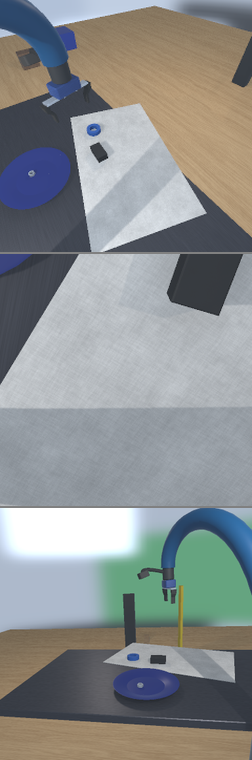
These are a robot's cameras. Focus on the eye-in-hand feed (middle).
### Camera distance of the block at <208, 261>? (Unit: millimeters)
Roughly 360 millimeters.

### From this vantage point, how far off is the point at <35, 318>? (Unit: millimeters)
Roughly 409 millimeters.

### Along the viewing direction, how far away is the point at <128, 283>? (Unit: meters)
Roughly 0.397 meters.

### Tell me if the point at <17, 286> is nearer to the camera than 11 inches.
No.

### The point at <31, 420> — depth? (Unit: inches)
Roughly 17.6 inches.

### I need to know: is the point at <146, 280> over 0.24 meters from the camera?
Yes.

